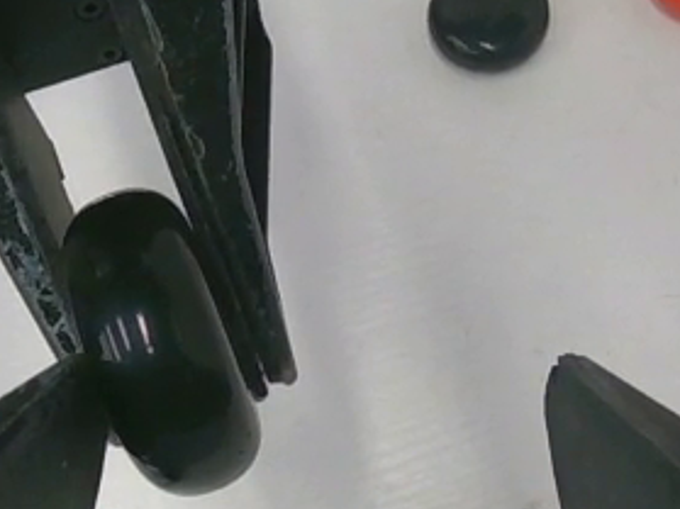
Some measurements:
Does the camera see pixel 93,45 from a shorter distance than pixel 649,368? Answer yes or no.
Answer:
yes
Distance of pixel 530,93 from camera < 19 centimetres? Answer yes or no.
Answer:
no
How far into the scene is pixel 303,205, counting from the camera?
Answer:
38.4 centimetres
